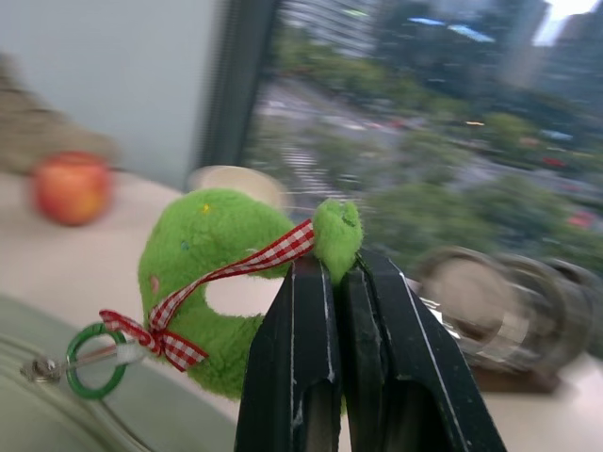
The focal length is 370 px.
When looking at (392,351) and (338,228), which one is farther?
(338,228)

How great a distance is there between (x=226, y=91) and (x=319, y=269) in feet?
2.063

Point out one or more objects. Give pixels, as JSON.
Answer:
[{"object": "green plush keychain", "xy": [218, 283]}, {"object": "green ring", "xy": [95, 362]}]

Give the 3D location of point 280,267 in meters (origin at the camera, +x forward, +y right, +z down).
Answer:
(0.104, -0.004, 0.012)

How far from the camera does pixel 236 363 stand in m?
0.100

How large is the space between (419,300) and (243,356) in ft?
0.172

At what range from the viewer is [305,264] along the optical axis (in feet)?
0.275

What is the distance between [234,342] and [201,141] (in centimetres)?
59.8

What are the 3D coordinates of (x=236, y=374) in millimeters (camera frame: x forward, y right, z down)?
(101, -16, 41)

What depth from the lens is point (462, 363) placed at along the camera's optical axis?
60 millimetres

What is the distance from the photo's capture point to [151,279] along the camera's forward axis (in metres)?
0.124

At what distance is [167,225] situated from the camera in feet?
0.421

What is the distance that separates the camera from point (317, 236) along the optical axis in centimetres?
9.2

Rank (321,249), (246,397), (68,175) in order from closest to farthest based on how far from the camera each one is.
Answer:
(246,397)
(321,249)
(68,175)

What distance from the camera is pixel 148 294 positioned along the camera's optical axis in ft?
0.407

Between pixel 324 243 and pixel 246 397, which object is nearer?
pixel 246 397

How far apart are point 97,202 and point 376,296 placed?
432mm
